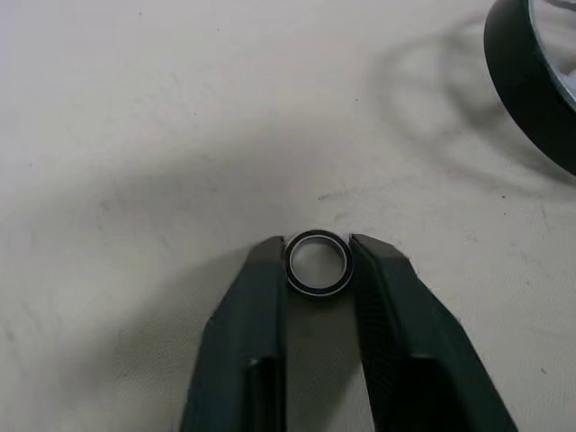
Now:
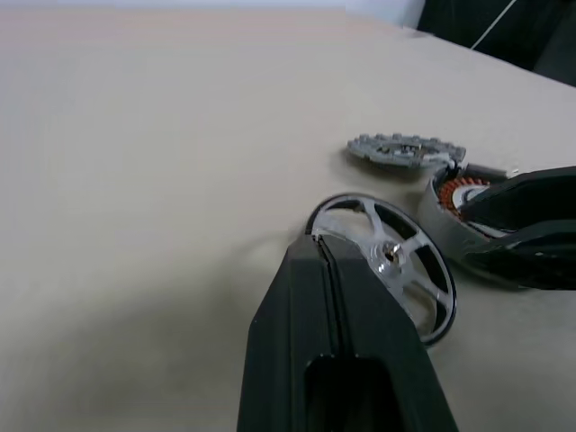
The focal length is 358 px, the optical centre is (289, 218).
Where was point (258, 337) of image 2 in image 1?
on the gripper
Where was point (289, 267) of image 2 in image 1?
on the gripper
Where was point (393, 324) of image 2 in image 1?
on the gripper
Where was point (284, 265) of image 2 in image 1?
on the gripper
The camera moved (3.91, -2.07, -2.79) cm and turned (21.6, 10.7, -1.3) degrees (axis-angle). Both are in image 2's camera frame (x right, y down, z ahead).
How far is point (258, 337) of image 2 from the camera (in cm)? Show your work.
In image 1: it moves with the camera, so can't triangulate
Estimated depth ≈ 6.2 cm
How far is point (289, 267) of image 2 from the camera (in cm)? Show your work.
In image 1: it moves with the camera, so can't triangulate
Estimated depth ≈ 7.4 cm
